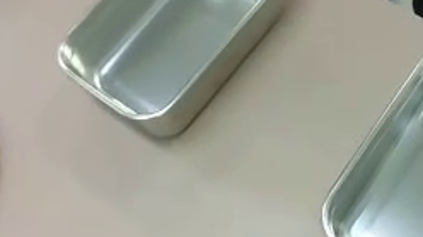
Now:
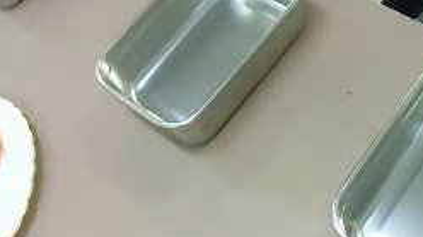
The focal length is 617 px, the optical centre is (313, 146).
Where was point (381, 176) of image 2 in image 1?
[371, 175]
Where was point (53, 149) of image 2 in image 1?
[10, 139]
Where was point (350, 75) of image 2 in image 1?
[333, 64]
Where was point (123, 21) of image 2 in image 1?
[86, 0]
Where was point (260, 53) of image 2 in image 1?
[238, 39]
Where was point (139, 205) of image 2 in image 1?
[105, 202]
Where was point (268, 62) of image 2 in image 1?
[246, 48]
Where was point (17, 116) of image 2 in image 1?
out of view
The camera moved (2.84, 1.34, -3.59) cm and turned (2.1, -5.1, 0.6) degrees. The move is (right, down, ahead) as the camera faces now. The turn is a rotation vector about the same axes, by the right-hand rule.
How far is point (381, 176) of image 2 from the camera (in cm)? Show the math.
Match in image 1: (371, 175)
Lens distortion: small
Corrected for the turn = (371, 175) rotated by (-2.1, 5.1, -0.6) degrees = (428, 197)
Disparity in x = 428 - 381 = 47 px
Pixels from centre = 428 - 313 = 115 px
Depth = (focal length * move right - pixels from centre * move ahead) / disparity = (617 * 2.84 - 115 * (-3.59)) / 47 = (1752.28 - (-412.85)) / 47 = 2165.13 / 47 = 46.1 cm
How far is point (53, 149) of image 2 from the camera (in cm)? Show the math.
Match in image 1: (10, 139)
Lens distortion: too large to triangulate
Depth ~ 56.9 cm
